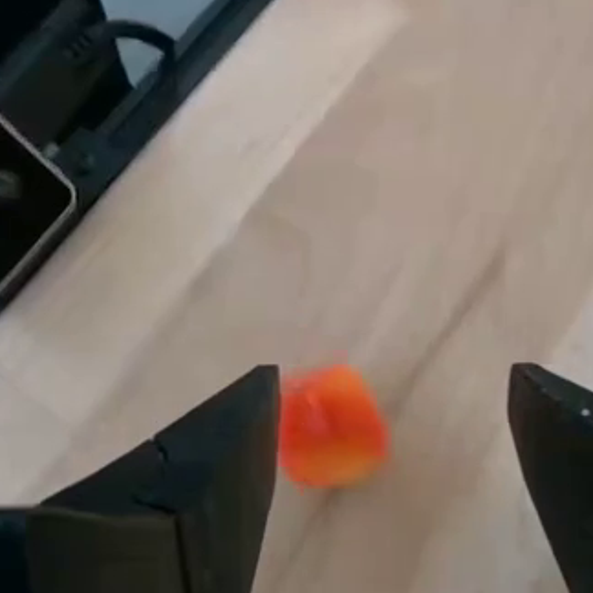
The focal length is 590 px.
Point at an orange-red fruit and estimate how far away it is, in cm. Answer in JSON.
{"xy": [335, 440], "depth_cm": 12.6}
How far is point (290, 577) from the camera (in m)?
0.14
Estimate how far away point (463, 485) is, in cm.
14.4
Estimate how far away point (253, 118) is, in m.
0.19
